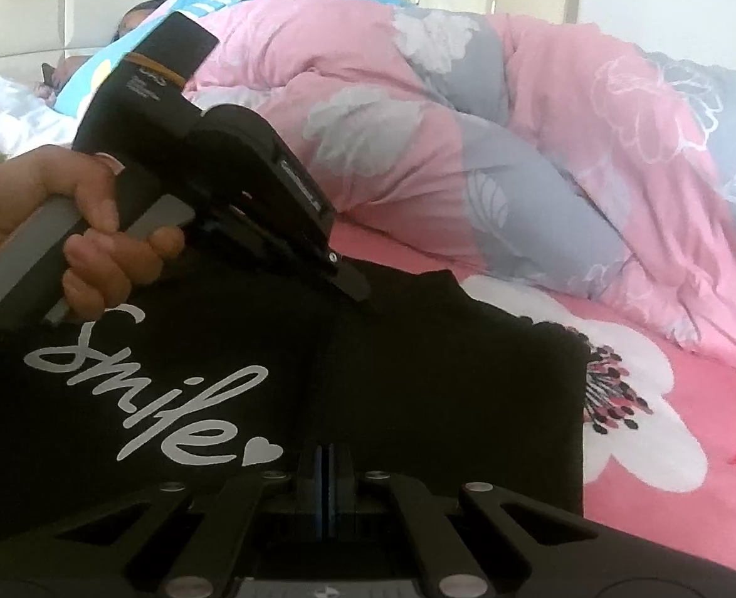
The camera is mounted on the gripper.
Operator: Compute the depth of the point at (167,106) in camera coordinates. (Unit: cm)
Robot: I'd estimate 17.8 cm.
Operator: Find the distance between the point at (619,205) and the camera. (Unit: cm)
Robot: Roughly 35.1 cm.
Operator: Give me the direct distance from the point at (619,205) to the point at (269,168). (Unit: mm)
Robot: It's about 299 mm.
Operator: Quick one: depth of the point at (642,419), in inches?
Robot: Estimated at 10.3 in.
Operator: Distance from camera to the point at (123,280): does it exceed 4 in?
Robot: yes
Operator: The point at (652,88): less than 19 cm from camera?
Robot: no
